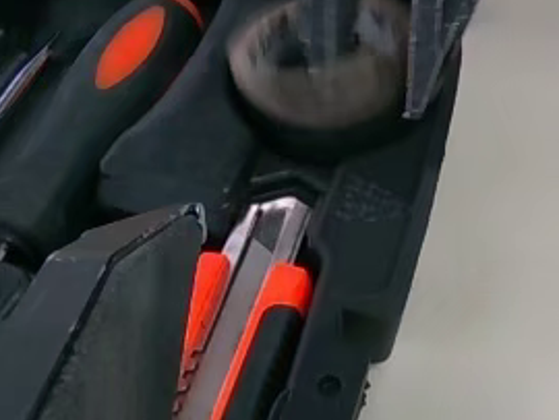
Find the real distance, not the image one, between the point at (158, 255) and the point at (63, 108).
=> Around 13.7 centimeters.
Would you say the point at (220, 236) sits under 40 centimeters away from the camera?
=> Yes
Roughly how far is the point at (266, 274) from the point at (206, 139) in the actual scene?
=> Best guess: 4.0 centimeters.
